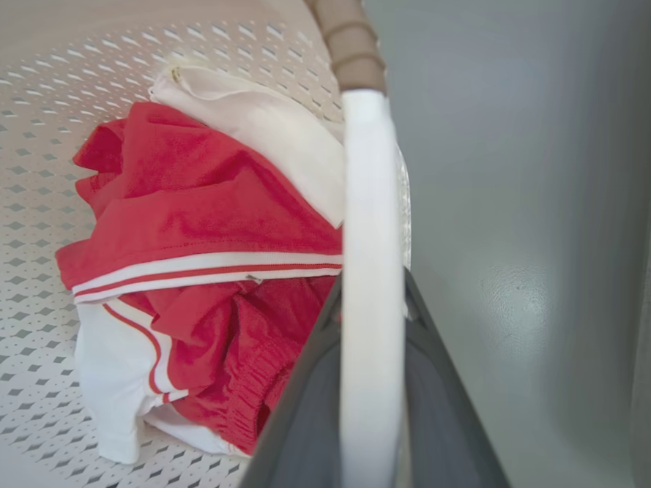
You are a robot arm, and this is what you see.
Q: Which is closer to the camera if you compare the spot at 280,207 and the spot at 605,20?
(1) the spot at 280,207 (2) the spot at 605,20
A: (1) the spot at 280,207
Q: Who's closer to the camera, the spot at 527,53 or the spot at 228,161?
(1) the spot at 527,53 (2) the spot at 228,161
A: (2) the spot at 228,161
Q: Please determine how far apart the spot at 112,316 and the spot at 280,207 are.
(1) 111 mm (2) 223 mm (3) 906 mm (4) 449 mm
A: (1) 111 mm
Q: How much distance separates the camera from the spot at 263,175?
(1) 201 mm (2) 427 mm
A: (1) 201 mm
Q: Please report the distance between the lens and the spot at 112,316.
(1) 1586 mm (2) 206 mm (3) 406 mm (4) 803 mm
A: (2) 206 mm
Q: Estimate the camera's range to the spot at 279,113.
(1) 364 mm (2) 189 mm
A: (2) 189 mm
